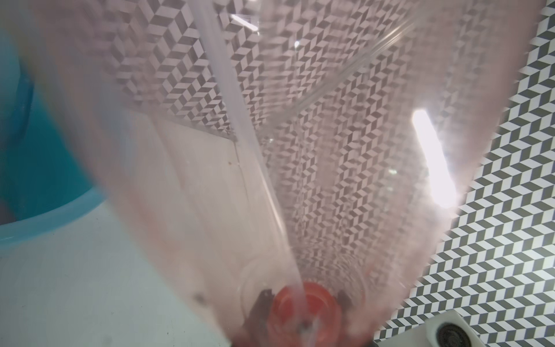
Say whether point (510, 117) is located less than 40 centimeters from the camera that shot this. No
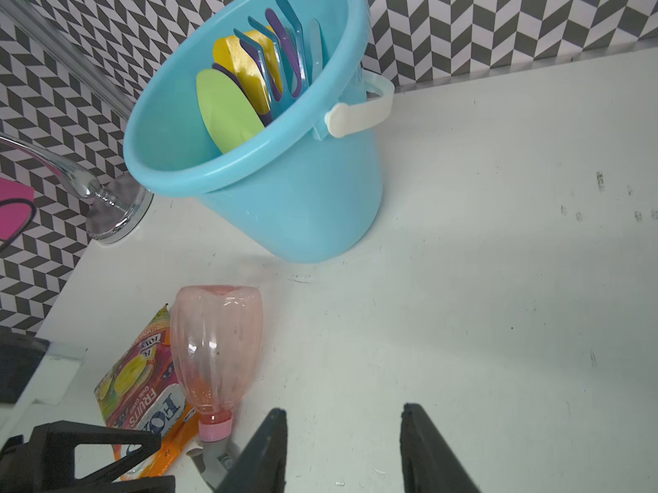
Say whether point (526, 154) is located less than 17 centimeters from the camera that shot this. No
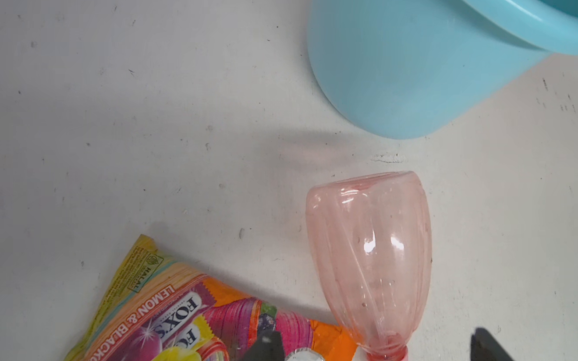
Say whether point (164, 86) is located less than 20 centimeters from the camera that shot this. No
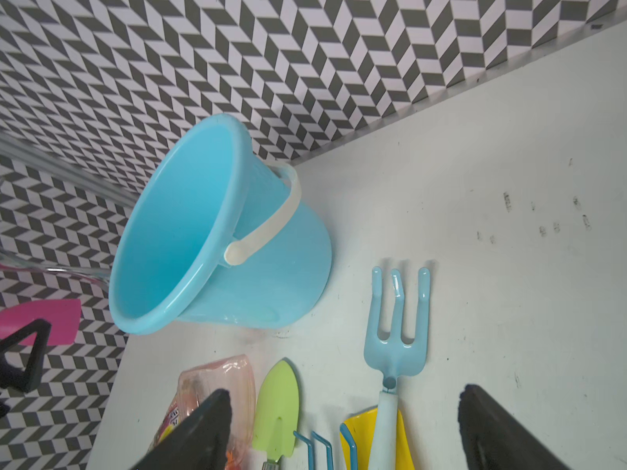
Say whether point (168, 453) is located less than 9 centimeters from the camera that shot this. Yes
